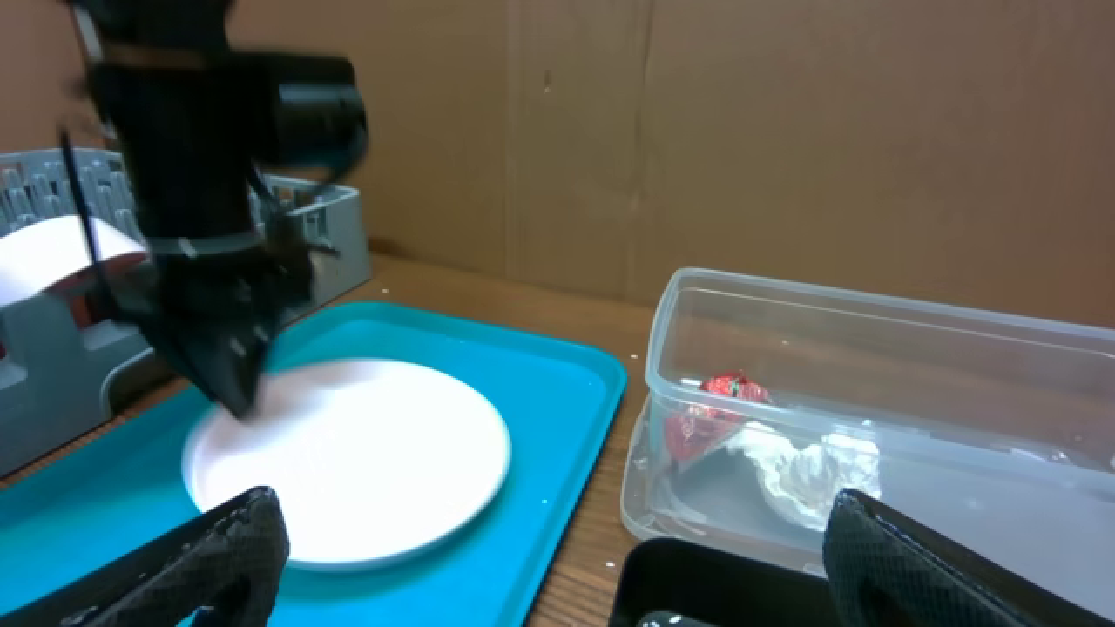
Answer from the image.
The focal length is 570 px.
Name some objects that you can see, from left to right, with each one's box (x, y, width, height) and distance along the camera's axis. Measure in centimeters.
- blue tray: [0, 303, 625, 322], 45.1 cm
- gray dish rack: [0, 148, 371, 329], 37.9 cm
- black container: [610, 538, 230, 89], 29.2 cm
- clear plastic container: [622, 270, 493, 348], 40.7 cm
- red wrapped candy: [664, 371, 106, 92], 30.5 cm
- crumpled white plastic: [725, 421, 157, 110], 29.4 cm

